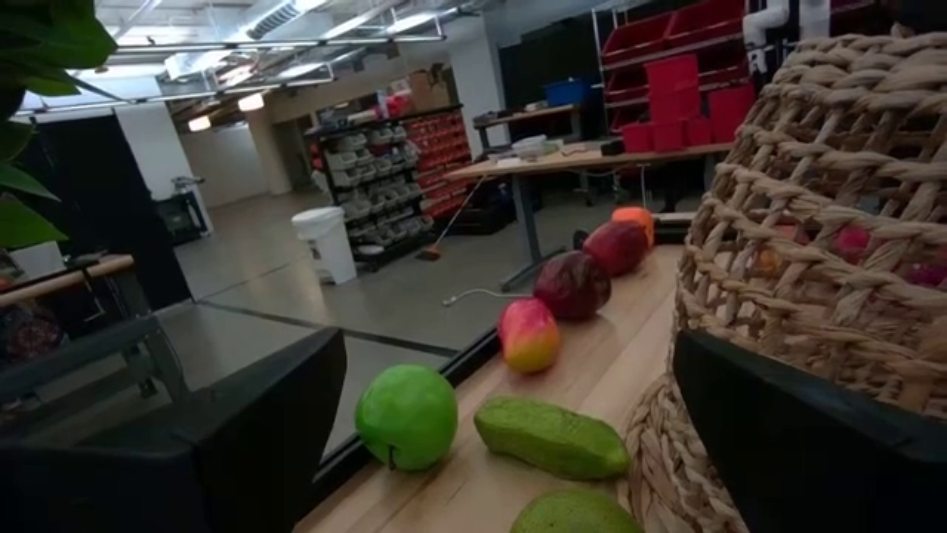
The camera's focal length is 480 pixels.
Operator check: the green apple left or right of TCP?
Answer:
Left
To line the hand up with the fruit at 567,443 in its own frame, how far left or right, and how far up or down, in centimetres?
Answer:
Right: 5.2 cm, then down: 17.2 cm
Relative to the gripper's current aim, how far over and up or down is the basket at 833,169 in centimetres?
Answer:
Right: 12.9 cm, then up: 2.9 cm
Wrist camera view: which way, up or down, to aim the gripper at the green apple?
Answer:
Down
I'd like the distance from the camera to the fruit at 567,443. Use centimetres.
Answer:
33.4 cm
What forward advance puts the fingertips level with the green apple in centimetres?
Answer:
20.8 cm
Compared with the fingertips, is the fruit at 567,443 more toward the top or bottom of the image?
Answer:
Bottom
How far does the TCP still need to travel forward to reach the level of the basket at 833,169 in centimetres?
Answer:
9.2 cm
